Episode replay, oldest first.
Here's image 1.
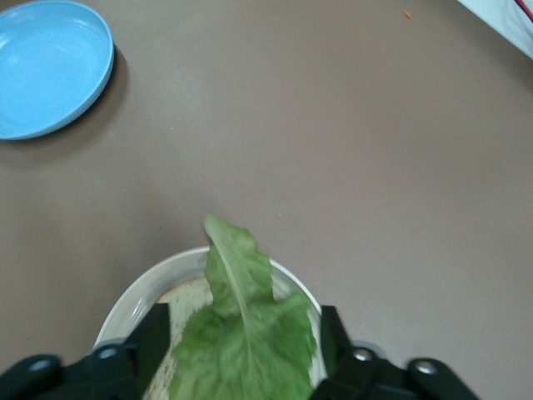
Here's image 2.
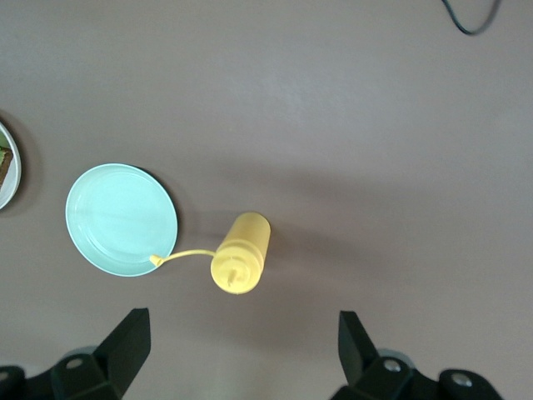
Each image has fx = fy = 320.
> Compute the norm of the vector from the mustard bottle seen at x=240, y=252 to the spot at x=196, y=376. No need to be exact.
39 cm
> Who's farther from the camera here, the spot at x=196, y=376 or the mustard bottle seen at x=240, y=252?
the spot at x=196, y=376
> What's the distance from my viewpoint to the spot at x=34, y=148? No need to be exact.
56 cm
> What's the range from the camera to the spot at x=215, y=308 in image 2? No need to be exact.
59 cm
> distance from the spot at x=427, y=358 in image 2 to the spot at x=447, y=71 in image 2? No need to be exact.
48 cm
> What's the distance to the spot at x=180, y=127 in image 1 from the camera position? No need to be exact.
36 cm
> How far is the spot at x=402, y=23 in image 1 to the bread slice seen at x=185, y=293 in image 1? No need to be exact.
39 cm
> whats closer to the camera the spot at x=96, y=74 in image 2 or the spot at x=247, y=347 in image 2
the spot at x=96, y=74 in image 2
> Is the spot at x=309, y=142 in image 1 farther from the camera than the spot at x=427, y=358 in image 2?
nope
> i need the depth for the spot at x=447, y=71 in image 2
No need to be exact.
47 cm
